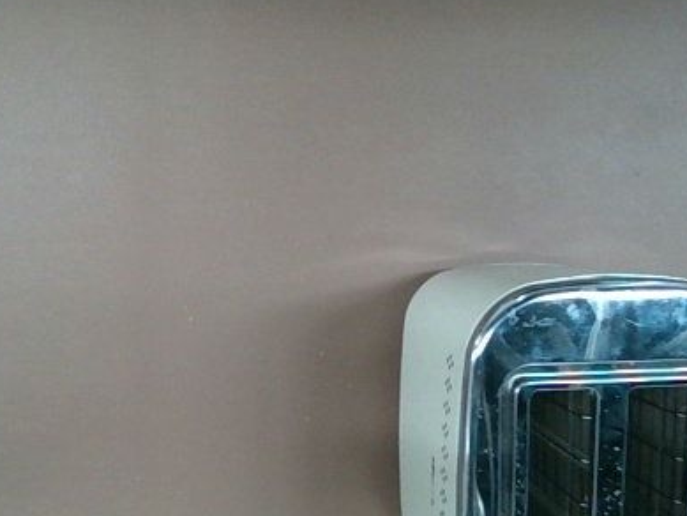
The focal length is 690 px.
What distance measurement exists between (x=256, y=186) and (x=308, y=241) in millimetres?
56

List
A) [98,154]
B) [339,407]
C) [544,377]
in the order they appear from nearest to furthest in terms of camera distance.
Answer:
[544,377] < [98,154] < [339,407]

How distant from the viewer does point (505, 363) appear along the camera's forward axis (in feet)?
1.174

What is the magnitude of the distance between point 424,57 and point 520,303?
24.3cm

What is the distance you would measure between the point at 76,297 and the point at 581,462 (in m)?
0.362

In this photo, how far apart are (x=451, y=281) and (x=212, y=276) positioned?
0.176 m

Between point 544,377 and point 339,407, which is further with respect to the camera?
point 339,407

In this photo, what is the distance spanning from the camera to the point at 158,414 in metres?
0.512

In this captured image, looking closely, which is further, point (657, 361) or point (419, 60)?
point (419, 60)

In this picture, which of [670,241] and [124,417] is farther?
[670,241]

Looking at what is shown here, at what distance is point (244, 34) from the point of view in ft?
1.679

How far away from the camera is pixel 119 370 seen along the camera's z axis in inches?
19.94

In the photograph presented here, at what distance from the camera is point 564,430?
1.286ft

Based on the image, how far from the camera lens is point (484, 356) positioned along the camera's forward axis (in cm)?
35.8

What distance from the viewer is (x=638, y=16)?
0.553m

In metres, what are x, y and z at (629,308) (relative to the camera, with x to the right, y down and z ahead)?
(0.144, 0.027, 0.365)

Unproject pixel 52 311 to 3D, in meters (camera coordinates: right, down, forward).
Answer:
(-0.222, 0.040, 0.498)

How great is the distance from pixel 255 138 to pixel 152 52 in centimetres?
9.7

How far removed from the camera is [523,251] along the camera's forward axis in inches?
21.57

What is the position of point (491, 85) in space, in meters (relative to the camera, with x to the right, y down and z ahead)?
(0.108, -0.127, 0.539)

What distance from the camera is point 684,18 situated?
1.830ft

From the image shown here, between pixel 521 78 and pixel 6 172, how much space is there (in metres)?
0.391

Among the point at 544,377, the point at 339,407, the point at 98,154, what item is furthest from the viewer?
the point at 339,407
